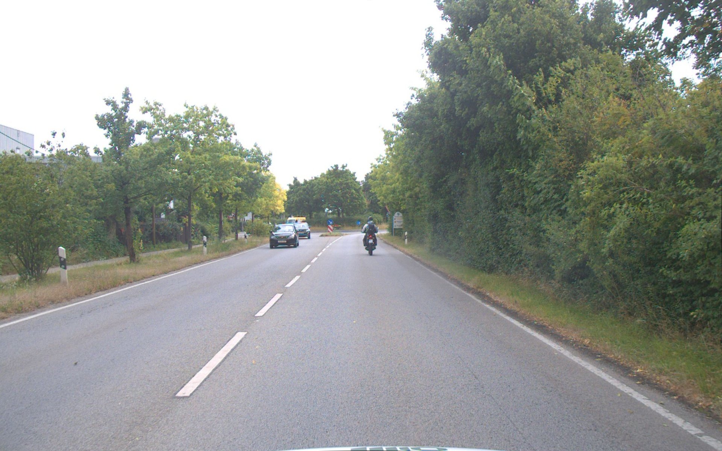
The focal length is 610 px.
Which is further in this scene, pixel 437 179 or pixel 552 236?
pixel 437 179

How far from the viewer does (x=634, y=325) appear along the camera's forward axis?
331 inches

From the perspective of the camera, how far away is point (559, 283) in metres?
11.4

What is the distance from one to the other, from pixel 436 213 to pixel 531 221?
43.3ft

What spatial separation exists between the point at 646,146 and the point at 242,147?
3553 cm

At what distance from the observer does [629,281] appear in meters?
9.38

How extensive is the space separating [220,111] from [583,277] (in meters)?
25.1

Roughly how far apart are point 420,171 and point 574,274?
1460 centimetres

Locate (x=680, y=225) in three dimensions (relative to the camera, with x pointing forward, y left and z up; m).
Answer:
(7.42, -3.84, -0.04)

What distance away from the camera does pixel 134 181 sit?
71.9 feet

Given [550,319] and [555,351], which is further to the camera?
[550,319]

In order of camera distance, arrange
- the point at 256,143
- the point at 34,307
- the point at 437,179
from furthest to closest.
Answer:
the point at 256,143
the point at 437,179
the point at 34,307

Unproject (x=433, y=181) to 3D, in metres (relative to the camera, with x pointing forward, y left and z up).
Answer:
(24.01, -2.63, 1.51)

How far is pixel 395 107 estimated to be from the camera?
21638mm

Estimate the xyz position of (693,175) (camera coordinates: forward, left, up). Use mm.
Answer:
(7627, -4102, 554)

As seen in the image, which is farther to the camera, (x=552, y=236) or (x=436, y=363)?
(x=552, y=236)

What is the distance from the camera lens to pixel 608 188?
8535 mm

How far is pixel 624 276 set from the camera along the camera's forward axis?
31.0ft

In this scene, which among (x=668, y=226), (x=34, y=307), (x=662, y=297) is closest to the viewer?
(x=668, y=226)

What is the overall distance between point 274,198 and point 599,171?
52.5m

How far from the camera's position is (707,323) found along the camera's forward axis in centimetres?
769

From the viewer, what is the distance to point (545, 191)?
11.9 m

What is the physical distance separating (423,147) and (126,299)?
11651 mm
